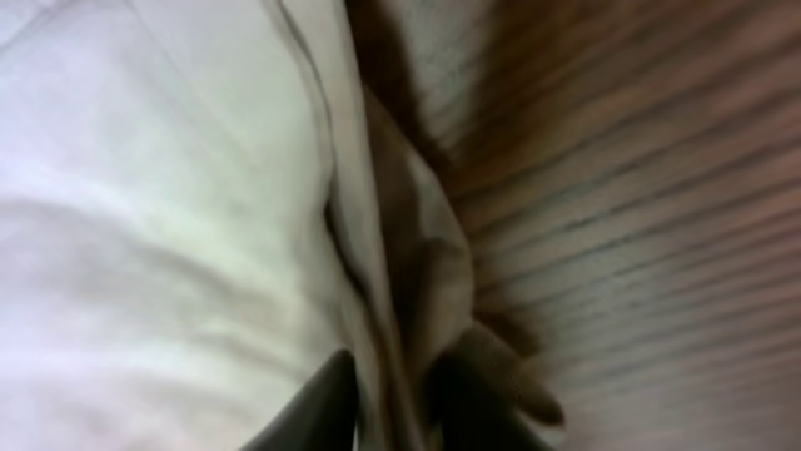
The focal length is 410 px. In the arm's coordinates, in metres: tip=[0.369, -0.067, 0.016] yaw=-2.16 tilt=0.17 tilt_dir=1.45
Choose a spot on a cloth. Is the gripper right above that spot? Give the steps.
Cloth: at (232, 239)
Where the gripper would land: (395, 373)
Offset right in the image ~ -0.044 m
Offset up in the image ~ 0.023 m
Image right, in the arm's axes = (cos(yaw), sin(yaw)) = (cos(-2.16), sin(-2.16)) = (-0.556, -0.831)
Image up, in the arm's axes = (-sin(yaw), cos(yaw)) = (0.831, -0.556)
Move = offset right * image right + offset up * image up = -0.044 * (-0.556, -0.831) + 0.023 * (0.831, -0.556) = (0.044, 0.024) m
Goal = tip + move = (0.369, -0.067) + (0.044, 0.024) = (0.413, -0.043) m
Distance to move = sqrt(0.044**2 + 0.024**2) = 0.050 m
Lined up (within 0.02 m)? 0.050 >= 0.02, so no
